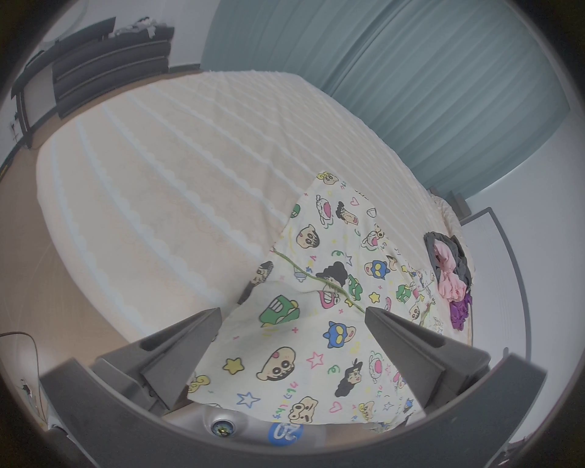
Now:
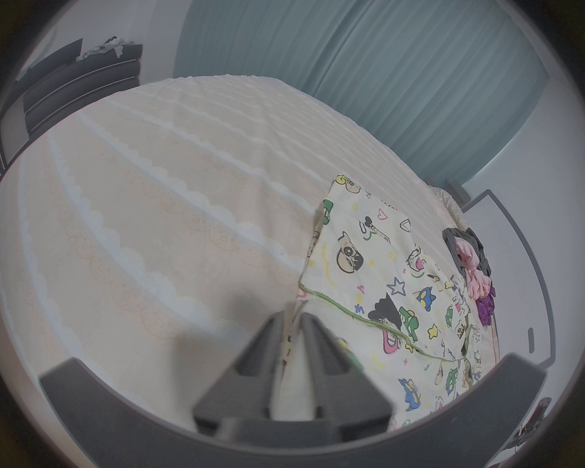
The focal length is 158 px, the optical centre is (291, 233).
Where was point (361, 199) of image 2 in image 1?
[335, 188]
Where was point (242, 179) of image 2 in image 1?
[256, 165]
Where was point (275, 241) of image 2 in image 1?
[270, 201]
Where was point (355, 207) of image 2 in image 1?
[330, 193]
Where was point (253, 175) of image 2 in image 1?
[263, 163]
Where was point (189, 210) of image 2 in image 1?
[225, 178]
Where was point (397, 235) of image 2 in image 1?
[363, 219]
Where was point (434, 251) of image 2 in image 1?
[404, 243]
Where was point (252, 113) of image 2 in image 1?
[269, 115]
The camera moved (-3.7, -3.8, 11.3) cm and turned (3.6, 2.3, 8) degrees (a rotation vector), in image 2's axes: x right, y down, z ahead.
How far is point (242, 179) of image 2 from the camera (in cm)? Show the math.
Match in image 1: (256, 165)
Lens distortion: small
With the camera's turn undone = (256, 165) rotated by (-3.6, -2.3, -8) degrees = (242, 182)
Parallax in y = 182 − 179 = 3 px, too small to triangulate
Depth ≈ 16.9 cm
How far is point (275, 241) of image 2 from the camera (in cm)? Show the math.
Match in image 1: (270, 201)
Lens distortion: small
With the camera's turn undone = (270, 201) rotated by (-3.6, -2.3, -8) degrees = (260, 215)
Parallax in y = 215 − 241 = -26 px
Pixels from centre = 215 − 233 = -18 px
Depth = (focal length × move down − pixels from centre × move ahead) / parallax = (158 × (-3.8) − (-18) × 11.3) / (-26) = (-600.4 − (-203.4)) / (-26) = -397 / (-26) = 15.3 cm
